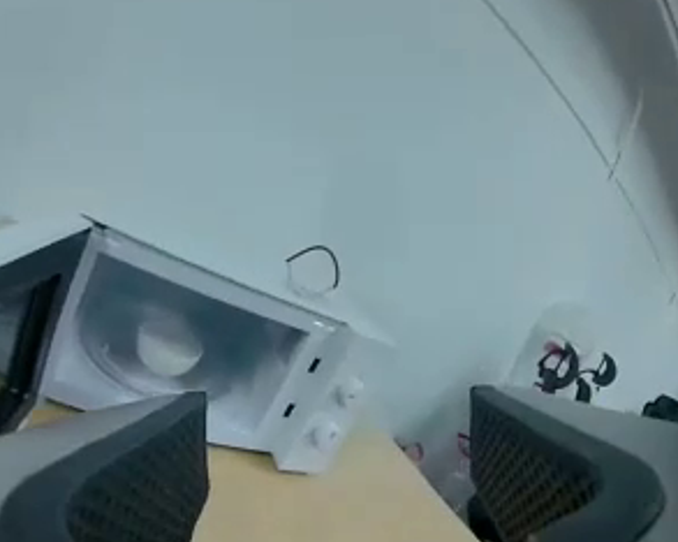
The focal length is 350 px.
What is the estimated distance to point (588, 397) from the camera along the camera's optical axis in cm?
139.8

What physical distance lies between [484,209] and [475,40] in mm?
621

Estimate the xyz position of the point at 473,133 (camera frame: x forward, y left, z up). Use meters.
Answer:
(1.123, -0.478, 0.477)

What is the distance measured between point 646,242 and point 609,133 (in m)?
1.105

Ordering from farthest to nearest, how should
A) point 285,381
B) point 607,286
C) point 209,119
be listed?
point 607,286 > point 209,119 > point 285,381

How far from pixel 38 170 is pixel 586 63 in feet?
6.987

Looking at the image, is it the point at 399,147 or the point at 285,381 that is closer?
the point at 285,381

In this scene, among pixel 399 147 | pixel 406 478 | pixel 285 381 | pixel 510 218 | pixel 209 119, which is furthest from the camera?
pixel 510 218

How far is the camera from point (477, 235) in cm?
127.8

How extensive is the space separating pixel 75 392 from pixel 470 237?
1.250 metres

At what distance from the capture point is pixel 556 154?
1351 mm

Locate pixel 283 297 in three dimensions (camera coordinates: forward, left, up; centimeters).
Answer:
(41.9, 6.7, -3.3)

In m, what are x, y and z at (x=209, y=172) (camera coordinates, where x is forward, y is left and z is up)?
(0.817, 0.326, 0.242)

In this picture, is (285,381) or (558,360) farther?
(558,360)

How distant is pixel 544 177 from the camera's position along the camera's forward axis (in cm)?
135.9

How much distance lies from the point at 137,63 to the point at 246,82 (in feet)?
0.881

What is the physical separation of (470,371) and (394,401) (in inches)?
16.02

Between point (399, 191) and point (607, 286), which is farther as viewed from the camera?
point (607, 286)

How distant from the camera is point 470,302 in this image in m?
1.378

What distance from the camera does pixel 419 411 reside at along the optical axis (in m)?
1.447

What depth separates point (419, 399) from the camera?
142.5 centimetres

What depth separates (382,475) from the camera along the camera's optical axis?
1.915 ft

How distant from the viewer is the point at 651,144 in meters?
1.717
